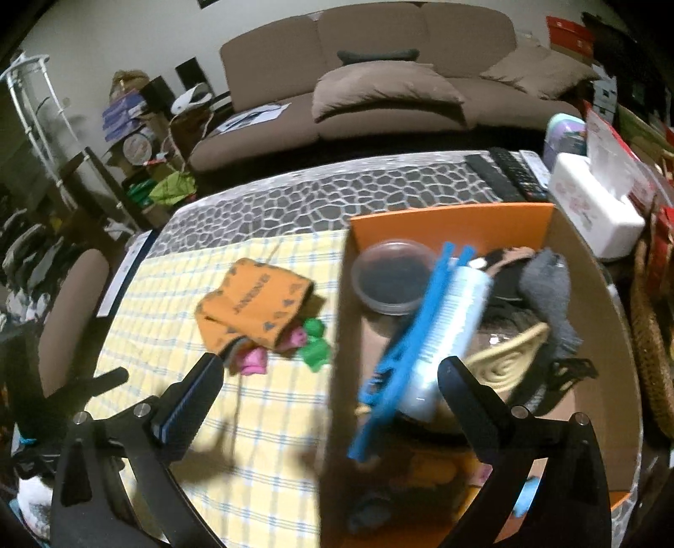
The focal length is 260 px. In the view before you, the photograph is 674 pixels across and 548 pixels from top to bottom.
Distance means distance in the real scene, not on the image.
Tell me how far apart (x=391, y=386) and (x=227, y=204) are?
516 millimetres

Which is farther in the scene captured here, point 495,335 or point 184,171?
point 184,171

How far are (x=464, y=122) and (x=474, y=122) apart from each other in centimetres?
4.3

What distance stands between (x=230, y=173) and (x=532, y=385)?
118.1 centimetres

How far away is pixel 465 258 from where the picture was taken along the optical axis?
227mm

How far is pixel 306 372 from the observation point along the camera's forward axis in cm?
26.9

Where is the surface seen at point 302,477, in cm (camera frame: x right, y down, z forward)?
(-2.8, 19.1, 19.8)

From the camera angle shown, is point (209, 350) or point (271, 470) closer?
point (271, 470)

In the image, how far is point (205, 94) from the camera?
944 millimetres

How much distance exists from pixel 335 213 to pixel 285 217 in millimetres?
91

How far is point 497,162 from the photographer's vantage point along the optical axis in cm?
40.2

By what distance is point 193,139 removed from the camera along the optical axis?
0.978 metres

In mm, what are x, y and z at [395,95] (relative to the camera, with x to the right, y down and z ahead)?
(208, -602, 671)

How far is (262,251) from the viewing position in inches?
15.61

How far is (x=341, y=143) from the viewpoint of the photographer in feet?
2.785

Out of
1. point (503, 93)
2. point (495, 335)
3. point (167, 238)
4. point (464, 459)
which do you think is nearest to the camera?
point (464, 459)

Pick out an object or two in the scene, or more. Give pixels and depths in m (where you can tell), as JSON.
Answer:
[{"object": "orange cardboard box", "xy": [455, 221], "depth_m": 0.239}, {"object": "white tube", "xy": [447, 333], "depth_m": 0.173}, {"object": "brown sofa", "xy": [372, 33]}, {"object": "chair", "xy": [72, 312]}, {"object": "white tissue box", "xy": [590, 207]}, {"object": "grey sock", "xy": [548, 291], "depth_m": 0.163}]

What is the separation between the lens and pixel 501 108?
62.6 centimetres
